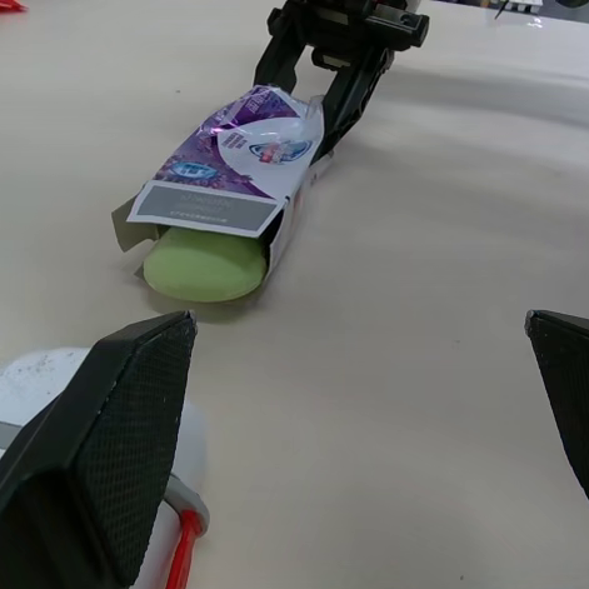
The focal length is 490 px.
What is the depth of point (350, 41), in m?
0.281
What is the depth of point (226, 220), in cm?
20.2
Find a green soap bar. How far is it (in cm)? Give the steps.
Pixel: (190, 265)
Edges: (146, 259), (265, 275)
Span in pixels = √((265 − 146)² + (275 − 259)²) = 120 px
True span ≈ 4.9 cm
Depth = focal length × true span / span in pixels = 490 × 4.9 / 120 = 20.0 cm
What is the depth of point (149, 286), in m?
0.213
